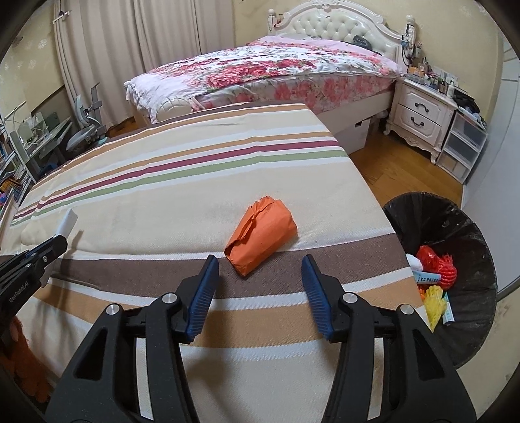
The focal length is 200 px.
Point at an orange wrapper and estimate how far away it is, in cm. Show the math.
Location: (266, 226)
Opposite edges: (227, 257), (287, 209)
Size in pixels = √((287 − 227)² + (257 − 209)²) = 77 px
Real size ≈ 5.1 cm
Distance from the camera = focal length × real size ÷ size in pixels = 200 × 5.1 ÷ 77 = 13.2 cm
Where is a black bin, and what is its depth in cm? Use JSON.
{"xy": [421, 218], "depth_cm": 25.7}
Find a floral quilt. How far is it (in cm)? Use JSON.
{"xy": [325, 75], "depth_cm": 66.7}
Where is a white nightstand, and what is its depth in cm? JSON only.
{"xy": [421, 129], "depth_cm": 109.5}
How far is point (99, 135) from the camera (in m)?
1.548
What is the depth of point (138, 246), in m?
0.144
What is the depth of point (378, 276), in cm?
11.2
